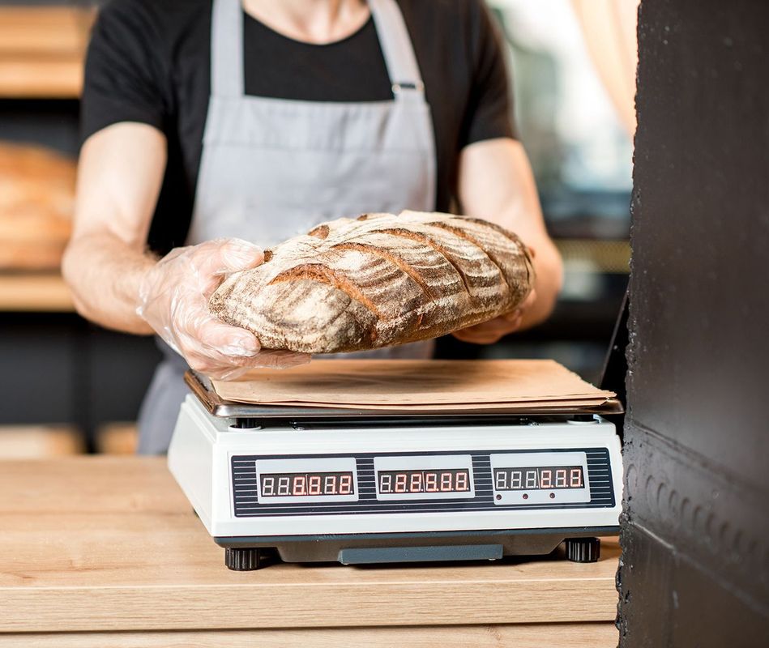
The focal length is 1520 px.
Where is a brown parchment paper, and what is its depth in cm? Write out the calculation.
Location: (413, 385)
Edges: (212, 382), (611, 392)
Size in the image = sqrt((611 - 212)^2 + (392 - 382)^2) = 399 px
Real size ≈ 32.5 cm
Depth = focal length * real size / size in the image = 1520 * 32.5 / 399 = 123.8 cm
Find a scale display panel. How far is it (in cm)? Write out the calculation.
Location: (422, 483)
Edges: (234, 487), (610, 480)
Size in the image = sqrt((610 - 234)^2 + (487 - 480)^2) = 376 px
Real size ≈ 27.9 cm
Depth = focal length * real size / size in the image = 1520 * 27.9 / 376 = 112.8 cm
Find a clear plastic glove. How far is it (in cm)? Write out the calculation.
Location: (193, 316)
Edges: (167, 254), (248, 369)
Size in the image = sqrt((248 - 167)^2 + (369 - 254)^2) = 141 px
Real size ≈ 10.9 cm
Depth = focal length * real size / size in the image = 1520 * 10.9 / 141 = 117.5 cm
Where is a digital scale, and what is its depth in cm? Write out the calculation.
Location: (398, 482)
Edges: (174, 475), (621, 488)
Size in the image = sqrt((621 - 174)^2 + (488 - 475)^2) = 447 px
Real size ≈ 33.4 cm
Depth = focal length * real size / size in the image = 1520 * 33.4 / 447 = 113.6 cm
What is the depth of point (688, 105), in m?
0.86
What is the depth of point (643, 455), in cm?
92.4
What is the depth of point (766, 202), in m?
0.79
